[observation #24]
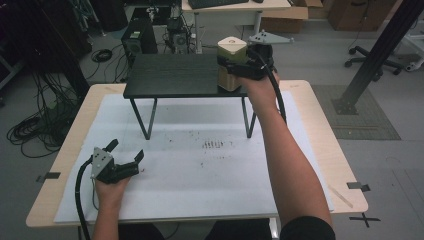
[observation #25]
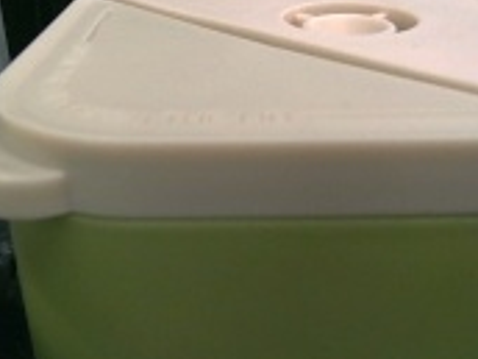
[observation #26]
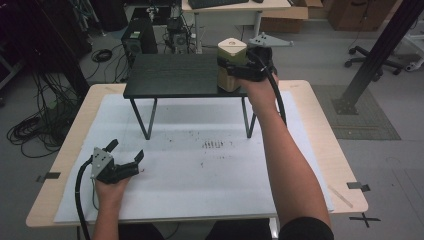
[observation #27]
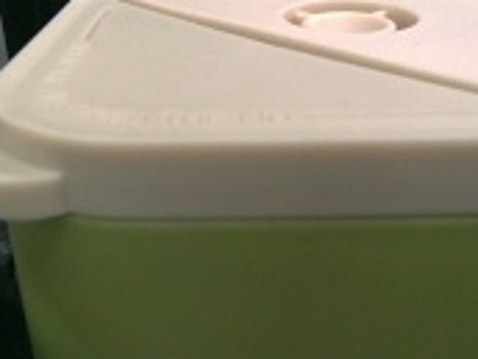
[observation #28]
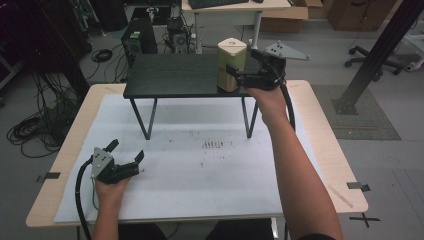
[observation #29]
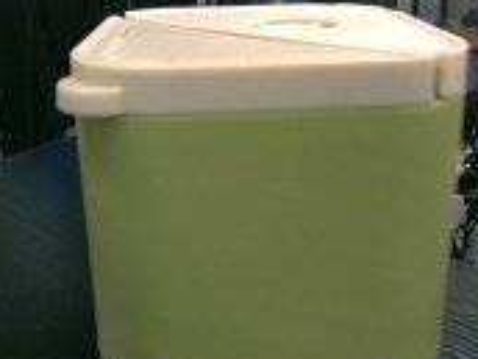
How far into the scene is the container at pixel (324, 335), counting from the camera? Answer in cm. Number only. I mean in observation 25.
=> 6.0
